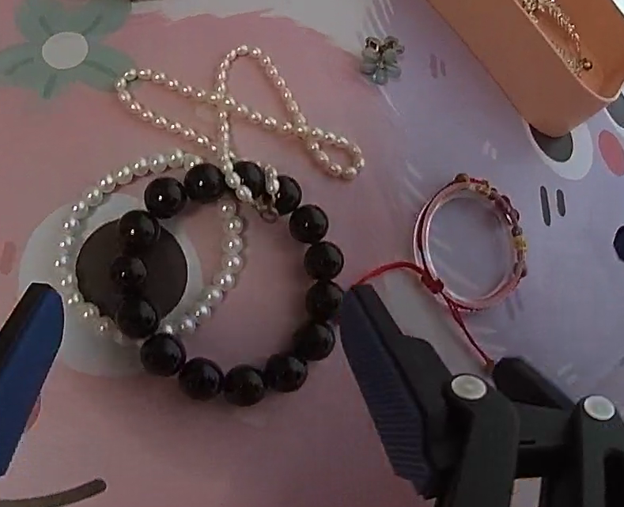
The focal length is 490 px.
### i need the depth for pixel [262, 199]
about 7.0 inches

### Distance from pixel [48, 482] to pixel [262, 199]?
about 5.2 inches

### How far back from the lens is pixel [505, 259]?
about 9.1 inches

